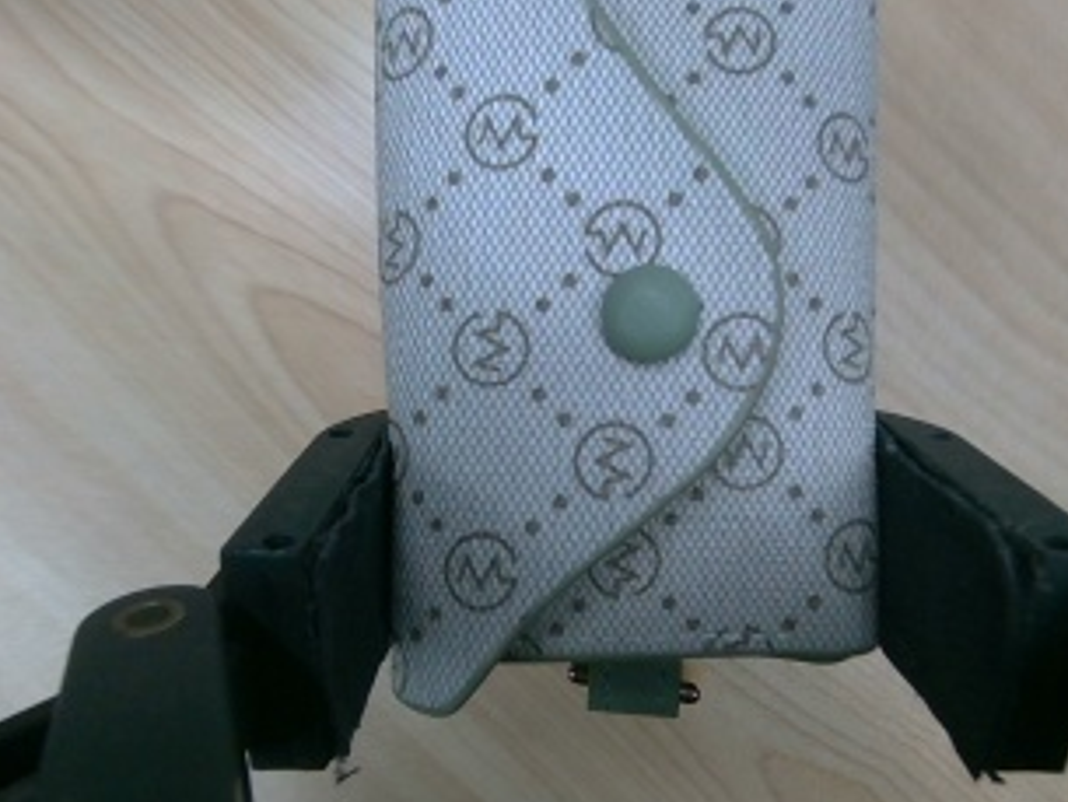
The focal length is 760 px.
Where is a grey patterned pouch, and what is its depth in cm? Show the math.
Pixel: (632, 344)
Endpoints: (390, 353), (870, 353)
Size in the image = 870 − 390 = 480 px
Physical size ≈ 5.0 cm
Distance = focal length × physical size / size in the image = 760 × 5.0 / 480 = 7.9 cm
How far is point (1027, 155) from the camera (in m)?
0.17
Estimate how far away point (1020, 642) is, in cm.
6.5
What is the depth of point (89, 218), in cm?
16.1
